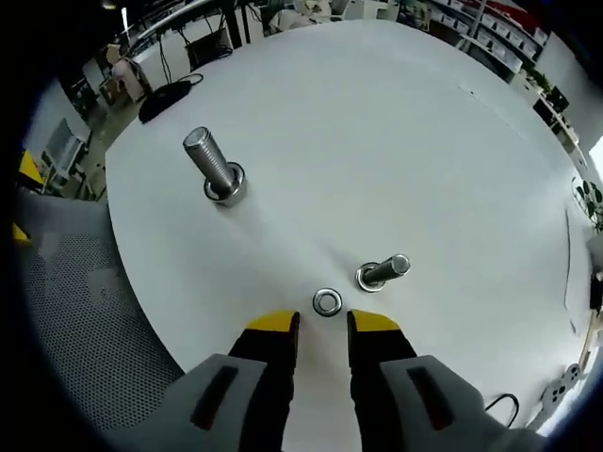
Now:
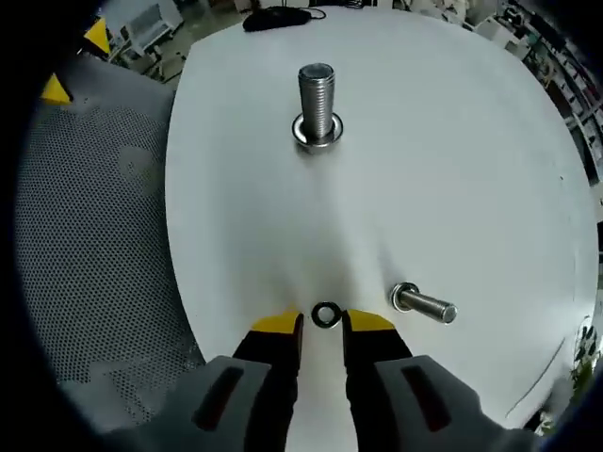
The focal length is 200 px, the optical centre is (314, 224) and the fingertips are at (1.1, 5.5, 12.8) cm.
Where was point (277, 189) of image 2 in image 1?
[217, 247]
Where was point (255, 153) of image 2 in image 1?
[188, 227]
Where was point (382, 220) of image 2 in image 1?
[313, 224]
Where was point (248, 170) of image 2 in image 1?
[188, 244]
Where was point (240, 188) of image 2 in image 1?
[189, 261]
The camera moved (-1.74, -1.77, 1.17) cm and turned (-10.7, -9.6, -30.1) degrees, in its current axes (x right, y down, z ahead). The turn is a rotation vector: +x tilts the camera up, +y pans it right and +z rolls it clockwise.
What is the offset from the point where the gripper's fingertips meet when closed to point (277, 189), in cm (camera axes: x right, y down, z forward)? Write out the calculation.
Match in image 1: (217, 247)
Lens distortion: too large to triangulate
Depth ≈ 13.9 cm
Right of the camera = (x - centre x) * depth / focal length = (277 - 314) * 13.9 / 200 = -2.6 cm
Down from the camera = (y - centre y) * depth / focal length = (189 - 224) * 13.9 / 200 = -2.4 cm
Offset = (right, down, depth) - fingertips = (-2.6, -2.4, 13.9) - (1.1, 5.5, 12.8) = (-3.7, -7.9, 1.1) cm
Between the fingers? no
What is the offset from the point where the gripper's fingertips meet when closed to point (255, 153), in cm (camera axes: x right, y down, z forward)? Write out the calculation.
Match in image 1: (188, 227)
Lens distortion: too large to triangulate
Depth ≈ 14.5 cm
Right of the camera ≈ -4.6 cm
Down from the camera ≈ -5.6 cm
Offset = (right, down, depth) - fingertips = (-4.6, -5.6, 14.5) - (1.1, 5.5, 12.8) = (-5.7, -11.1, 1.7) cm
Between the fingers? no
